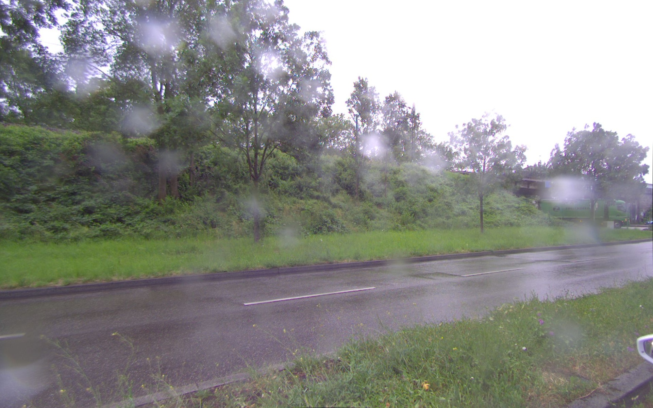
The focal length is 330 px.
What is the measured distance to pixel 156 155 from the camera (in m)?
16.7

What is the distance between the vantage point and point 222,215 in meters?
17.8

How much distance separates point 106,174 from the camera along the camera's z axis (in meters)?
17.3

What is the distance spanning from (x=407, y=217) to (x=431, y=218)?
6.84 ft

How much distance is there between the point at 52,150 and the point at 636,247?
30154 millimetres

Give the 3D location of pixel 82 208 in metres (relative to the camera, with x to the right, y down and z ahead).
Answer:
(-10.84, 0.08, 14.70)

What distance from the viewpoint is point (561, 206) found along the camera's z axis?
152 feet

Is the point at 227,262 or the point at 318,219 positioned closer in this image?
the point at 227,262

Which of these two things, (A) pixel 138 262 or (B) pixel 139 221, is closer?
(A) pixel 138 262

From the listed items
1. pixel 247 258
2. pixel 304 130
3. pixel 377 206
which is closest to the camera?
pixel 247 258

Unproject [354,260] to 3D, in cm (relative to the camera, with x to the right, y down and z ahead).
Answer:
(85, 171, 1108)

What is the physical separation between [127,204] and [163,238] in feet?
12.4

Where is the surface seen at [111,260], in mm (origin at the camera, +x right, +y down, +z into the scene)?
(-5712, 1377, 8794)

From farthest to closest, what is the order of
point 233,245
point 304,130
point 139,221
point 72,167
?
point 72,167 → point 139,221 → point 233,245 → point 304,130

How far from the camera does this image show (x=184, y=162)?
16.9 metres

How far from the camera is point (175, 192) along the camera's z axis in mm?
17672

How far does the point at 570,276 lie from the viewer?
8.37m

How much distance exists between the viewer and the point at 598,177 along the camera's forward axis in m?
26.8

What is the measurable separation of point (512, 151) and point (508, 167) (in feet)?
11.3

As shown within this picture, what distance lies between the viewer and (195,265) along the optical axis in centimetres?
898

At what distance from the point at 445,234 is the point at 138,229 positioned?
15.1 metres

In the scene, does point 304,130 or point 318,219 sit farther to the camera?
point 318,219

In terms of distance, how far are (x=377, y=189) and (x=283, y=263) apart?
17802 millimetres
